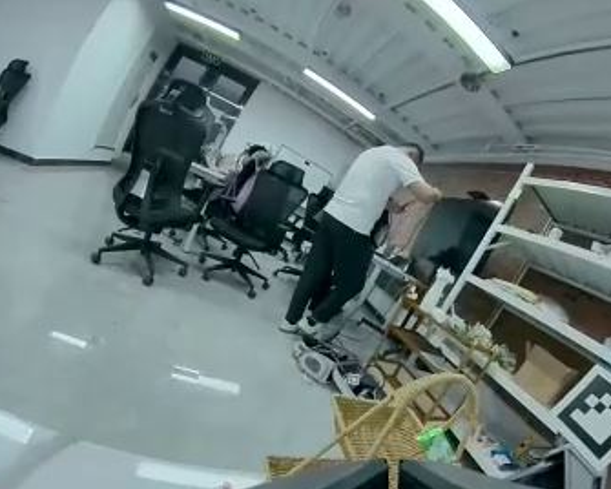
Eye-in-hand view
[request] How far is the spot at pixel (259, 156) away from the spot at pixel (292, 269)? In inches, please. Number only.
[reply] 50.0
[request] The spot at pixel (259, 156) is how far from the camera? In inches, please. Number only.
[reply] 117.4
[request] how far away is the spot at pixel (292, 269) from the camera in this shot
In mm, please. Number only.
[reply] 3313
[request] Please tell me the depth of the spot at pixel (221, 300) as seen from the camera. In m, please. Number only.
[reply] 2.002
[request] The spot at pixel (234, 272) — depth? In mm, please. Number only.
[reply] 2657
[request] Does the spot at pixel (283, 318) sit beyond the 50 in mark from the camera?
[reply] yes
